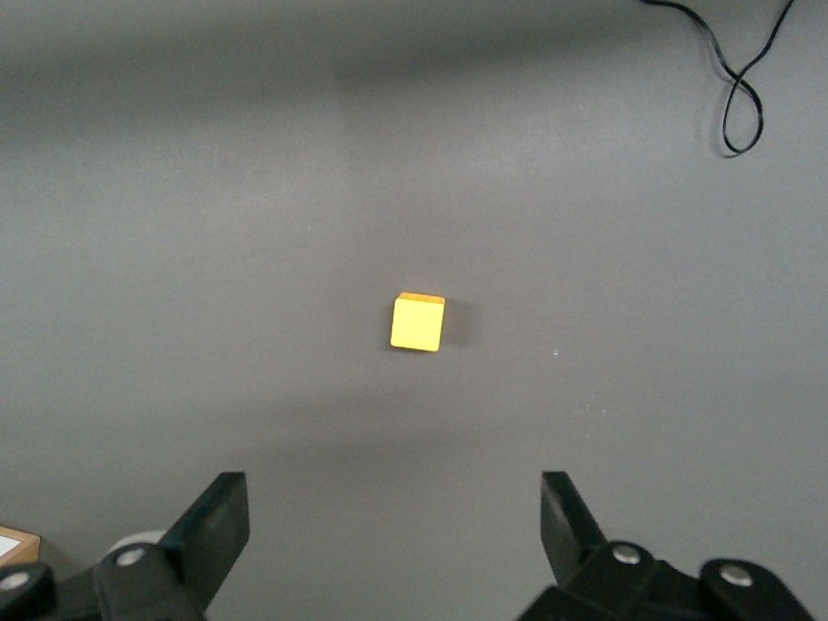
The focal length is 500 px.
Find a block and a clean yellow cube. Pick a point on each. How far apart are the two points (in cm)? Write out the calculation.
Block: pixel (27, 546), depth ≈ 63.2 cm
Clean yellow cube: pixel (418, 313), depth ≈ 51.6 cm
Difference in the image plane ≈ 57.8 cm
Depth difference = 63.2 − 51.6 = 11.6 cm
Straight-line distance = √(difference in the image plane² + depth difference²) = √(57.8² + 11.6²) = 59.0 cm
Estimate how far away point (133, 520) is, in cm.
63.9
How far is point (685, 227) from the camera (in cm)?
53.3
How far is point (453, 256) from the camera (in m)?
0.556
